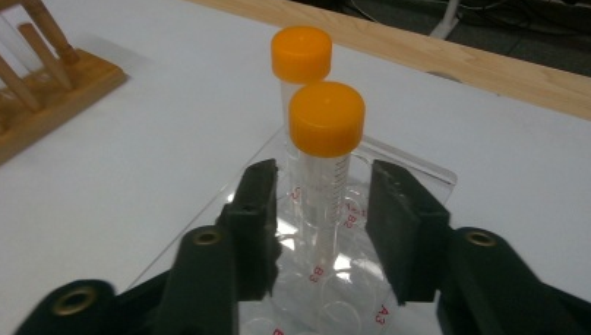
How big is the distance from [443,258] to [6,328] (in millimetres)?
218

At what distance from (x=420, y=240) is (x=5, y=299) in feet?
0.733

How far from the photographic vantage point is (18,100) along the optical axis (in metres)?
0.259

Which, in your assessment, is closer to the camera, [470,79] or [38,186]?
[38,186]

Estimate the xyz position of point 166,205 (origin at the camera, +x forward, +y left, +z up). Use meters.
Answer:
(0.210, 0.086, -0.025)

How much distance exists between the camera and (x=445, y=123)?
0.813 feet

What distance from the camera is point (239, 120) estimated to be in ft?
0.846

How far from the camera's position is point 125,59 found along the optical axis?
32.0 centimetres

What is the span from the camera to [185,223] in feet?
0.659

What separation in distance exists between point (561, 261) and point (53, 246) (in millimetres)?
299

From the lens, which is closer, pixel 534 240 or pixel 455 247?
pixel 455 247

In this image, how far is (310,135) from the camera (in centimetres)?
8.3

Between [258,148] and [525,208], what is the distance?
0.181 metres

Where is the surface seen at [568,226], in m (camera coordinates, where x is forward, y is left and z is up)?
(0.191, -0.163, -0.035)

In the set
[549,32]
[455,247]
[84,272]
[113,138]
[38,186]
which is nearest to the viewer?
[455,247]

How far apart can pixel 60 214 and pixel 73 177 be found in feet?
0.101

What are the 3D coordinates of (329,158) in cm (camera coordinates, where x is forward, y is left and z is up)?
(8.8, -0.9, 0.2)

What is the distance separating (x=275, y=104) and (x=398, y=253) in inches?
8.13

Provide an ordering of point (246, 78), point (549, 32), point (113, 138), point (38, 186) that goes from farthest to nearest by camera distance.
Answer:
point (549, 32) → point (246, 78) → point (113, 138) → point (38, 186)

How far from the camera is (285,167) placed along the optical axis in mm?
226

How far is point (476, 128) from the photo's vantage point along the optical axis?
244 mm

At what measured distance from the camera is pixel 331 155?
0.284 feet

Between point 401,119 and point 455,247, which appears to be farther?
point 401,119
